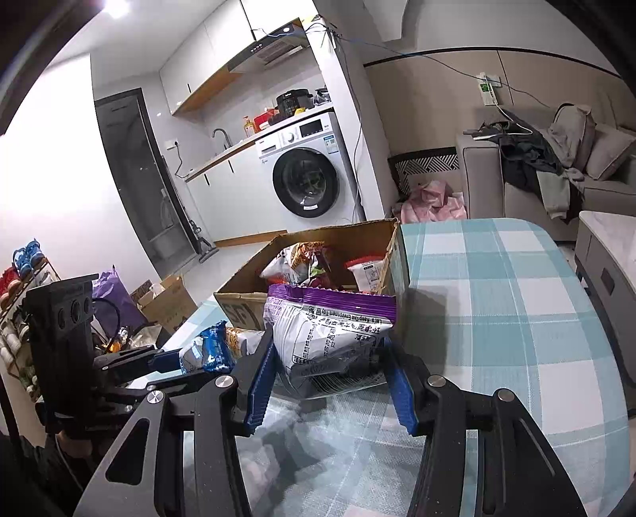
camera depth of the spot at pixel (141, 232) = 2.46 m.
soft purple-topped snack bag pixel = (330, 334)
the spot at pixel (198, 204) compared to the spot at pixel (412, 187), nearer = The spot at pixel (412, 187).
